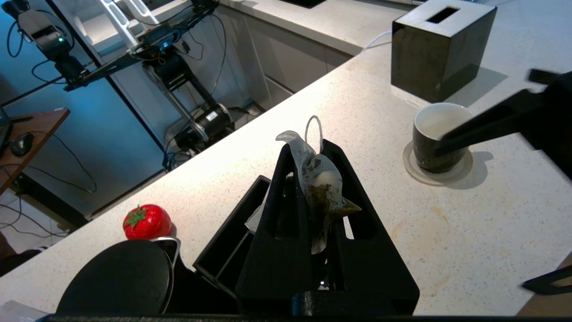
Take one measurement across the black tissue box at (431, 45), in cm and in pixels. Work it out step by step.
Actual size ≈ 18.8 cm
Opposite edges: (392, 33), (481, 60)
Size in the image = √((481 − 392)² + (60 − 33)²) = 93 px
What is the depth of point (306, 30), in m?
0.96
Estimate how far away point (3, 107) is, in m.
1.21
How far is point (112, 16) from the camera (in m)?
1.16
